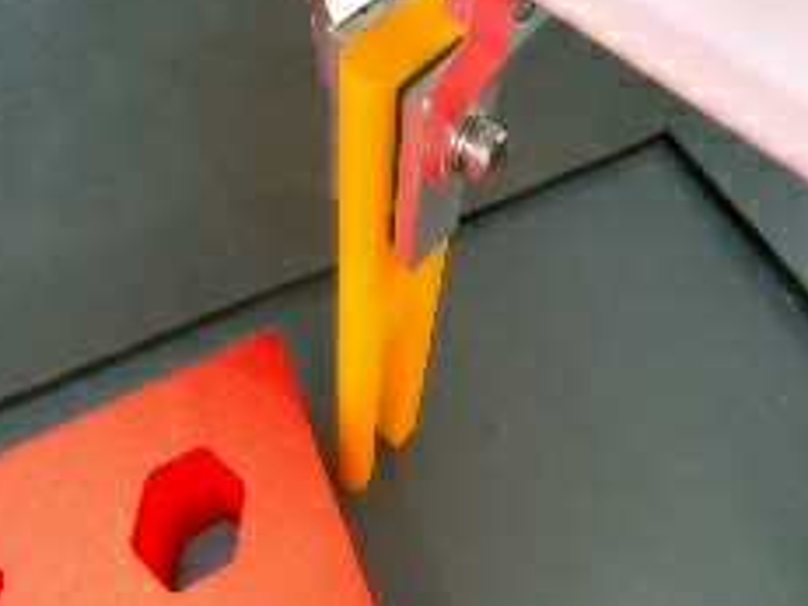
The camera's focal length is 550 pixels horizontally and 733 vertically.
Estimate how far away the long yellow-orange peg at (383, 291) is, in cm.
16.9
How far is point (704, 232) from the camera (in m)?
0.305
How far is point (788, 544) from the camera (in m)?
0.225
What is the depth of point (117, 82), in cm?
23.3
